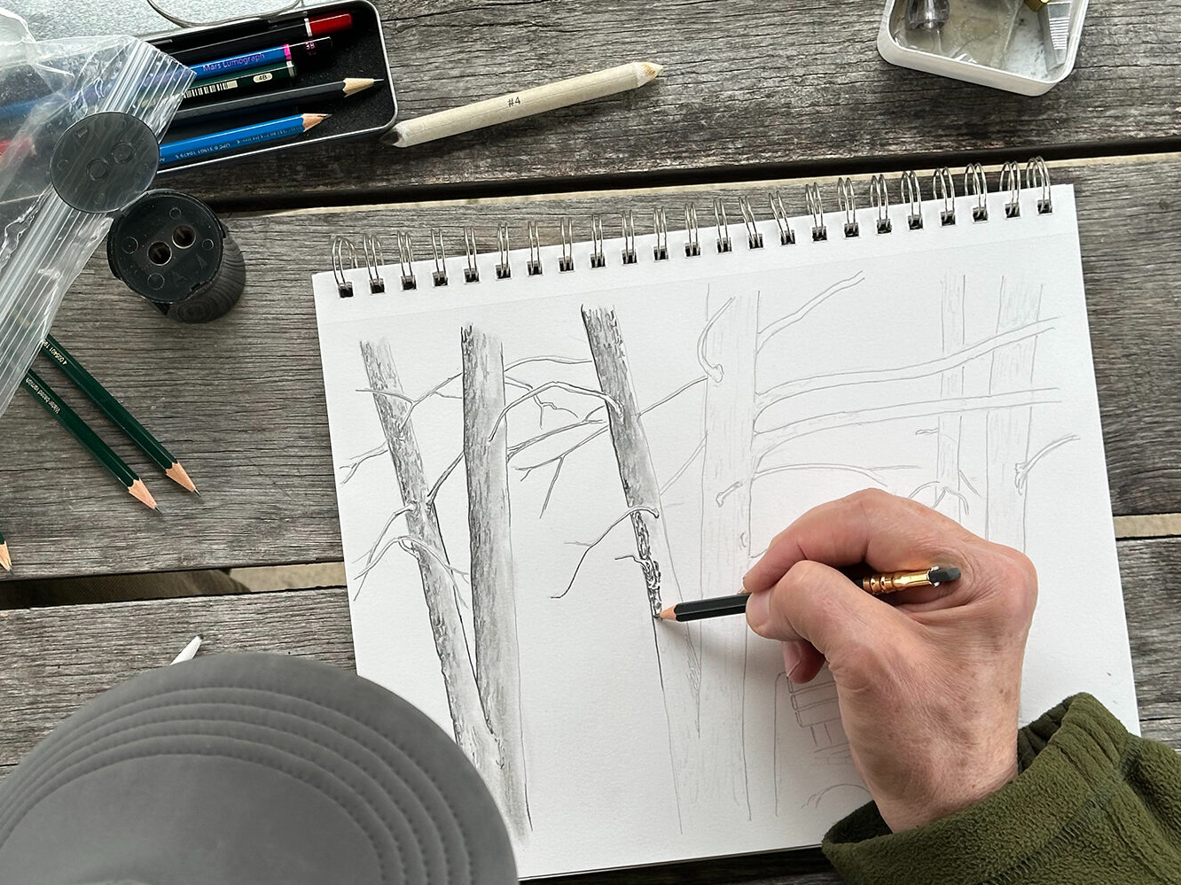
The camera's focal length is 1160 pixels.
(1) Ignore everything else; how wide is the plastic pencil sharpener lid at (105, 161) (millimetres)?
Solution: 44 mm.
(2) Can the hand, opened 90 mm, get around the black pencil sharpener at (176, 256)? (yes/no)
Solution: Yes.
(3) Could a parallel gripper set to 200 mm close around the white sketchbook page at (705, 455)? (yes/no)
Solution: No.
